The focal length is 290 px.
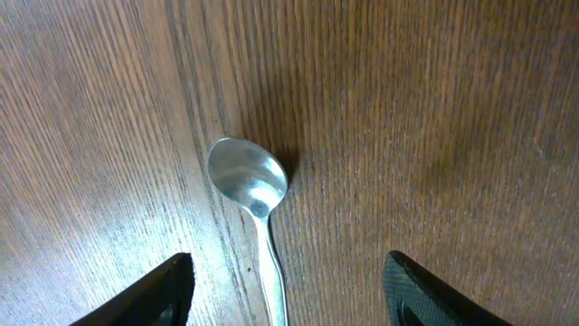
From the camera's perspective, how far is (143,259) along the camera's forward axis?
0.447ft

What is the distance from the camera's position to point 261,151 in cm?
10.4

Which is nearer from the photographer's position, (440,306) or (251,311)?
(440,306)

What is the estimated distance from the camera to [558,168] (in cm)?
10.1

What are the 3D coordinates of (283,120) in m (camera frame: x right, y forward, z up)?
(-0.003, 0.104, 0.015)

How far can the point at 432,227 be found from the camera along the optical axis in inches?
4.54

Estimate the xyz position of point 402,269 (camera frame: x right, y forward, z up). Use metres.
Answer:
(0.030, 0.080, -0.029)

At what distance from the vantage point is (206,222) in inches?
4.90

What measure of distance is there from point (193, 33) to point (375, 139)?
7.1cm

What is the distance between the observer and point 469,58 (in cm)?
9.1

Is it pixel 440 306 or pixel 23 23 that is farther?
pixel 23 23

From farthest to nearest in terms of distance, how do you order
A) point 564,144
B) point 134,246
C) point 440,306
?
1. point 134,246
2. point 564,144
3. point 440,306

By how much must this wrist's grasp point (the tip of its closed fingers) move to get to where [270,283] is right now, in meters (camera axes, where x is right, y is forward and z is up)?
(-0.009, 0.039, -0.021)

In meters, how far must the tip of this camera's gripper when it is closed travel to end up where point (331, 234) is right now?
0.03

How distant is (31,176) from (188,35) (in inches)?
3.73

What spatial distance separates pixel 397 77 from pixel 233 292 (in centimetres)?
11.7

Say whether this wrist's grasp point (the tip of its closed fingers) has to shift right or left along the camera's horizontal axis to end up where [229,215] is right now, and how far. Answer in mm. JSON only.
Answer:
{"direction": "left", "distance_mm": 25}

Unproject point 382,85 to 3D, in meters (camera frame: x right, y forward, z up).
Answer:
(0.030, 0.097, 0.026)

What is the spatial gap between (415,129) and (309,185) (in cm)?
4.3

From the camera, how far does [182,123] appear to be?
0.11 metres

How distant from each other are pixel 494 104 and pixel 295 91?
6.5 centimetres

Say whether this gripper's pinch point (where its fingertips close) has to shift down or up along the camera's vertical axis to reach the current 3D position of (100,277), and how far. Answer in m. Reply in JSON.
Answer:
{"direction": "down", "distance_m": 0.022}

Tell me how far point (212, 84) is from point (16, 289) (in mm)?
158

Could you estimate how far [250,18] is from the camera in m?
0.09

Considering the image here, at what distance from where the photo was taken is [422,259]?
0.12 m

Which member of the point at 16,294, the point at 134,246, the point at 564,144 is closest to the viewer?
the point at 564,144
